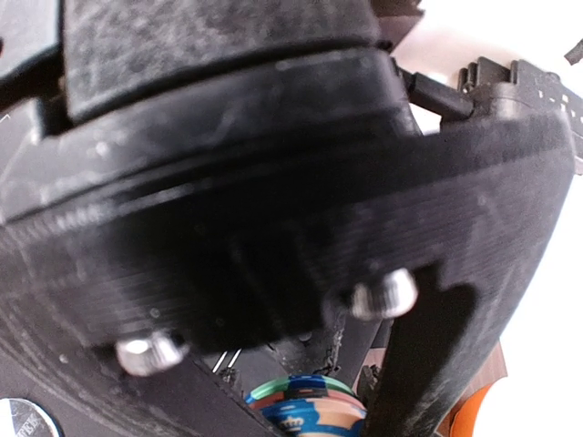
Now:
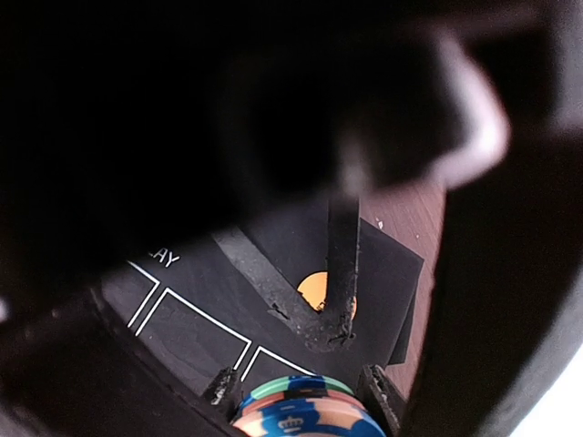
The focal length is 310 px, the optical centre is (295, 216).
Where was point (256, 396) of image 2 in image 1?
on the gripper
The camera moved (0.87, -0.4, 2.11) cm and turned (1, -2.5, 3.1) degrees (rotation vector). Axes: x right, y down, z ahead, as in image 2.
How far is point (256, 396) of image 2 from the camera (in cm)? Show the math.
Same point in image 1: it moves with the camera, so can't triangulate
Depth by eye ≈ 7.4 cm
